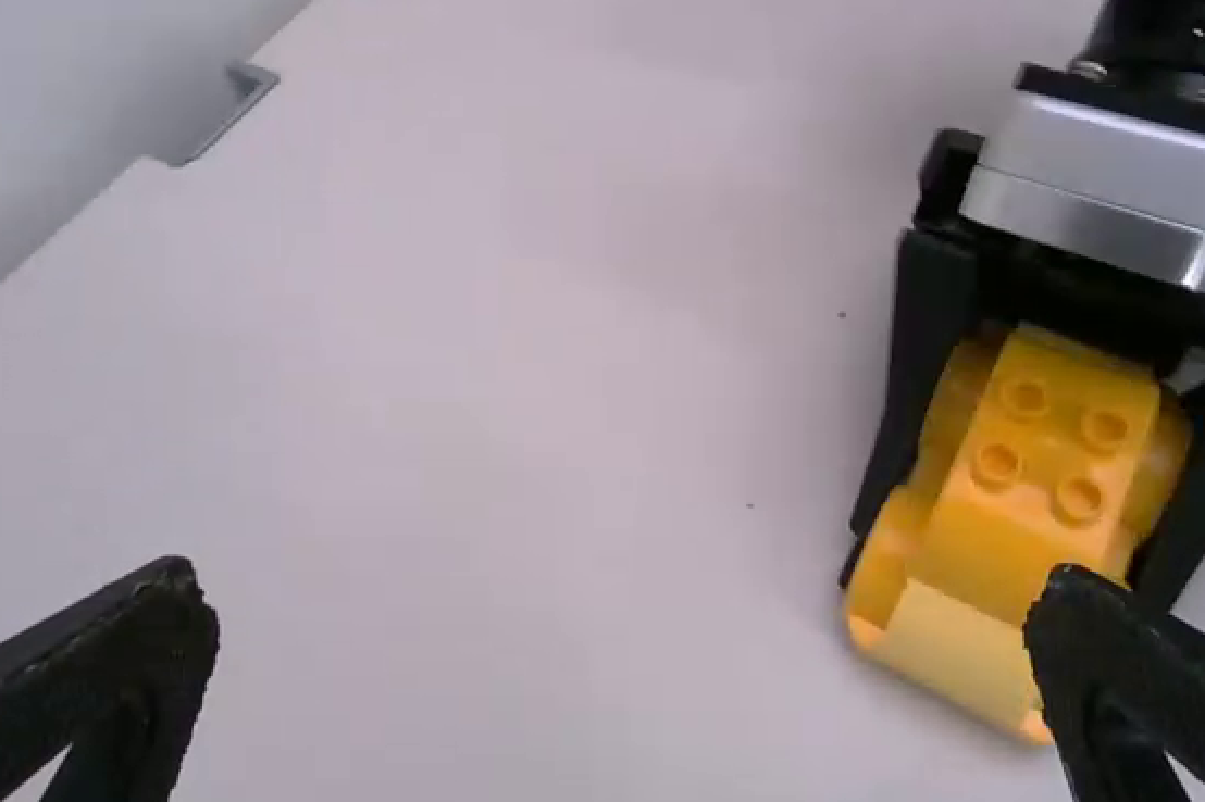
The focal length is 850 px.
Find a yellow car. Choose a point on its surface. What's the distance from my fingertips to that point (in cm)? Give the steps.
Where the fingertips would meet: pixel (616, 609), depth ≈ 9.5 cm
Yellow car: pixel (1029, 479), depth ≈ 18.6 cm
Ahead = object depth − fingertip depth = 18.6 − 9.5 = 9.1 cm
Right of the fingertips ≈ 9.2 cm
Down from the fingertips ≈ 0.5 cm
Total distance = √(ahead² + right² + down²) = √(9.1² + 9.2² + 0.5²) = 12.9 cm
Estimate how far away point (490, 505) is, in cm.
25.7
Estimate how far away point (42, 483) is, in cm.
29.3
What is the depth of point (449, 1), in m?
0.415
